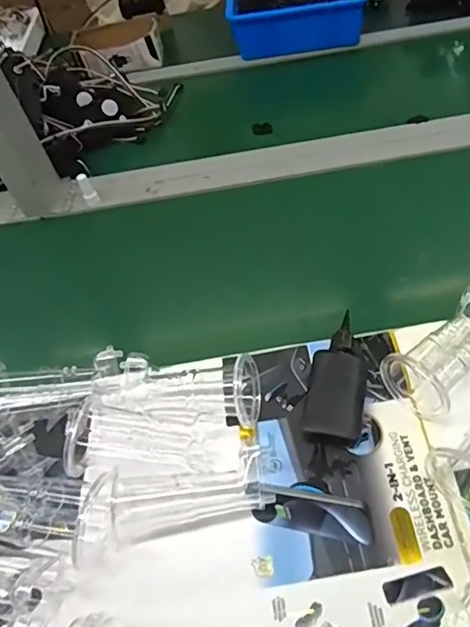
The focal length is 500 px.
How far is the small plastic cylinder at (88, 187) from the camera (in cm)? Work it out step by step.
Opposite edges: (78, 174), (95, 205)
Actual size: about 5.3 cm
Size in pixels = sqrt((95 - 78)^2 + (205 - 174)^2) = 35 px
Depth = focal length * actual size / size in pixels = 500 * 5.3 / 35 = 75.7 cm
